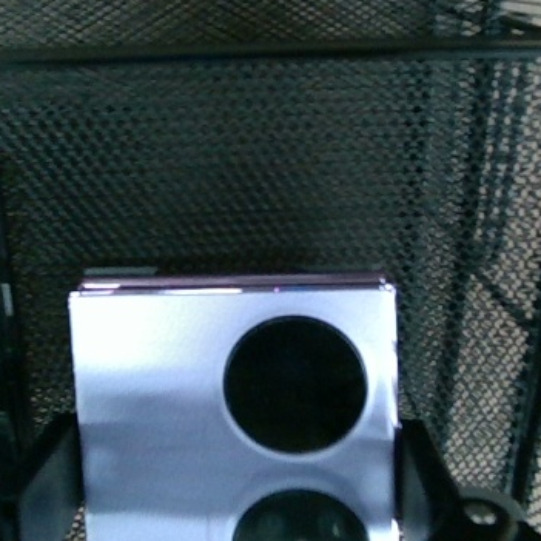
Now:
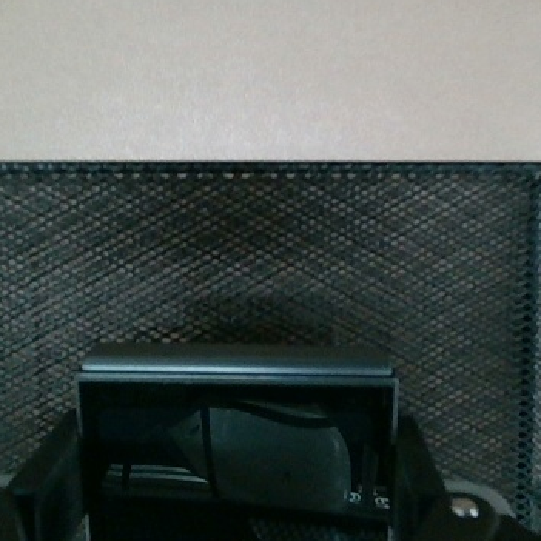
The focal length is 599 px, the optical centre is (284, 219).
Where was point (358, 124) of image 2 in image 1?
out of view
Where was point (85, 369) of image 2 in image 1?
moved
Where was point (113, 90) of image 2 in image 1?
out of view
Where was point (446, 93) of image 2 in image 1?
out of view
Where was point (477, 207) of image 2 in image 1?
out of view
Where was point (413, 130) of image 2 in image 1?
out of view
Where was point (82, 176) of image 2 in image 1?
out of view
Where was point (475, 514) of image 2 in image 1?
on the gripper
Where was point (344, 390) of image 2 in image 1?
moved
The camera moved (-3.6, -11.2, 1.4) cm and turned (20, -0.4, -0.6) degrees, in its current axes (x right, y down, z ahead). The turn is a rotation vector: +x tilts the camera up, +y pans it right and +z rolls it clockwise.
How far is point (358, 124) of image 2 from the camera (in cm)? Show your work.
Same point in image 1: out of view, so can't triangulate
Depth by eye ≈ 24.2 cm
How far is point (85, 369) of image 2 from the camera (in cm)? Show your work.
Same point in image 1: it moved, so can't triangulate
Depth by eye ≈ 13.9 cm
